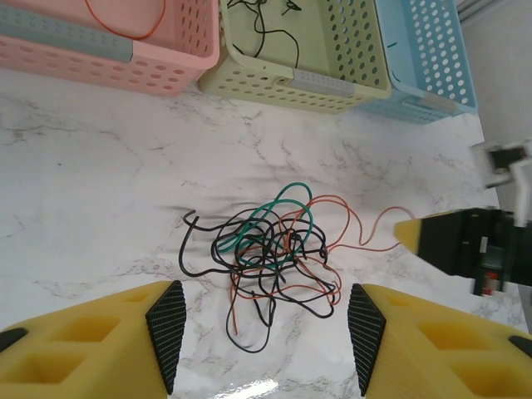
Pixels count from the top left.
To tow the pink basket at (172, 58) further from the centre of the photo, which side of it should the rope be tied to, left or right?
Left
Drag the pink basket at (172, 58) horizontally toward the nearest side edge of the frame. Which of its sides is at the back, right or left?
Right
